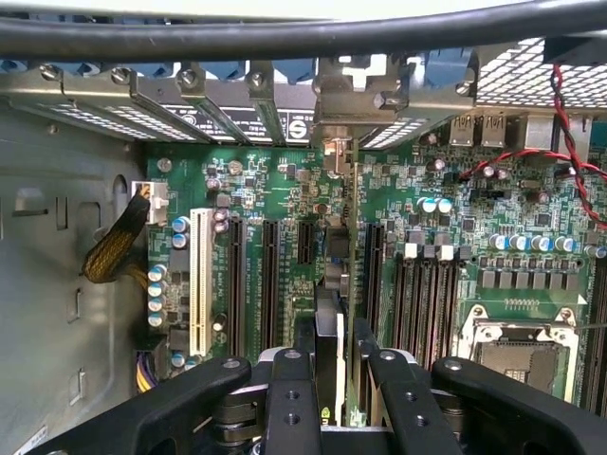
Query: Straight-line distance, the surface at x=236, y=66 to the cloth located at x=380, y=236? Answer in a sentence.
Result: I can't see the cloth here.
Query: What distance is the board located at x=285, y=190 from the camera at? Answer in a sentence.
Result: Measured from the camera, the board located at x=285, y=190 is 8.8 inches away.
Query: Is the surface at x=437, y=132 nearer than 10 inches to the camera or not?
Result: yep
